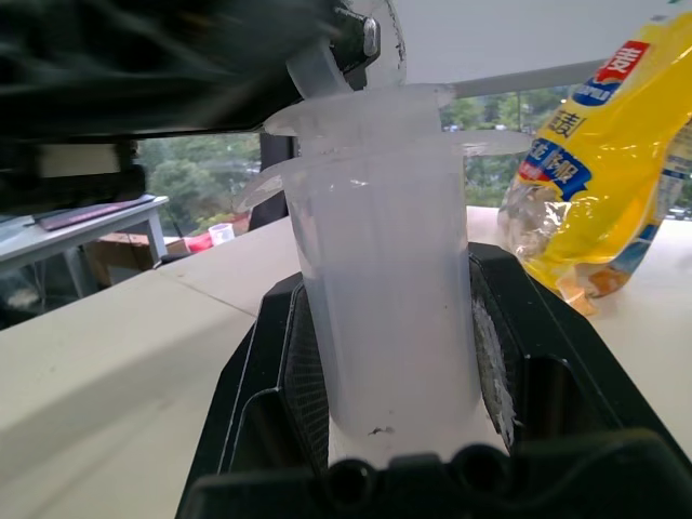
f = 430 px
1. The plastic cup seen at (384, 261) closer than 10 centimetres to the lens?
yes
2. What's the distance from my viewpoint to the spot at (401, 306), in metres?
0.078 metres
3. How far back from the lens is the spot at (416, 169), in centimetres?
7.3 centimetres
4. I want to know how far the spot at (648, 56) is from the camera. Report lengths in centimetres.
26.2 centimetres
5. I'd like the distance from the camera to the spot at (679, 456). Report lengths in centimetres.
5.4 centimetres
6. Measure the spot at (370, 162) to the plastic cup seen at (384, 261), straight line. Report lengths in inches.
0.7 inches
